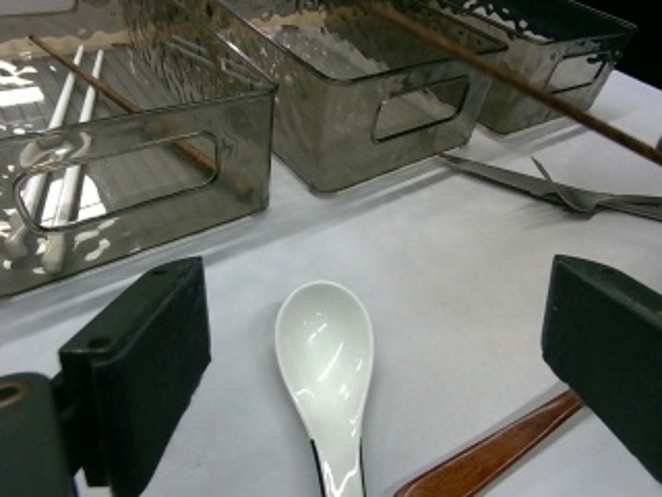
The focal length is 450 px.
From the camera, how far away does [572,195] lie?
12.06 inches

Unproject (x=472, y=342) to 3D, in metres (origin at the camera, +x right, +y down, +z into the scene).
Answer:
(0.069, 0.046, 0.217)

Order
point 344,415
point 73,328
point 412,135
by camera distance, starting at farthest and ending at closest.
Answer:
point 412,135 > point 73,328 > point 344,415

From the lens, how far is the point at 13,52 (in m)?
0.358

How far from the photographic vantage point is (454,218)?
0.284 m

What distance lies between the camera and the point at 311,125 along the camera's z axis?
25.6cm

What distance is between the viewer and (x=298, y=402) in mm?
174

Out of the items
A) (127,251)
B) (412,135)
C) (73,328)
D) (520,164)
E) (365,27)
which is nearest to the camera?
(73,328)

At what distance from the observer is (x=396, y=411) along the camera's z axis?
0.612ft

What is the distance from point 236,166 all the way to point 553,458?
0.195 metres

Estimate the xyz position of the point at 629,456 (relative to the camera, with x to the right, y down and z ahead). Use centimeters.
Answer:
(12.6, 8.7, 18.4)

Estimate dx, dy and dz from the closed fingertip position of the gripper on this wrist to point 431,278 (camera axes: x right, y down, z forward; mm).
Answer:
(43, 9, 131)

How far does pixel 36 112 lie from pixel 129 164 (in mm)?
90

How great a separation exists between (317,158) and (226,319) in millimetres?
110

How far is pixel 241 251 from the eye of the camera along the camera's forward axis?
242 mm

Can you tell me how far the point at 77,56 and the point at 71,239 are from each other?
9.60 inches

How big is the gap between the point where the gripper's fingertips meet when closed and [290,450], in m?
0.094

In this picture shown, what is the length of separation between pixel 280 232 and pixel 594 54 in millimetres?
306

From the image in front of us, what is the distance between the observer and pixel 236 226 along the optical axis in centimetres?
25.4

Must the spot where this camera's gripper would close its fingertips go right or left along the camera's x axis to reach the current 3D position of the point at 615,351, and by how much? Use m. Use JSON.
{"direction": "right", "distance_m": 0.037}

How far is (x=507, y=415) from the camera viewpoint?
0.626 ft

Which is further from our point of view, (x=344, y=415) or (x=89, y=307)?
(x=89, y=307)

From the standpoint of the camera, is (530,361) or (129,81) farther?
(129,81)

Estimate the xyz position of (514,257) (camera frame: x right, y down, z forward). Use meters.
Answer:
(0.109, 0.006, 0.265)

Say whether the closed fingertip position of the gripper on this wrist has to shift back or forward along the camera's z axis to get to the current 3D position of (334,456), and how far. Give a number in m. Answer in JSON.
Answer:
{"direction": "forward", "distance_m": 0.046}

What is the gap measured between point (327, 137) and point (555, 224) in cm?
16.2

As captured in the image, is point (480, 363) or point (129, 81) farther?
point (129, 81)
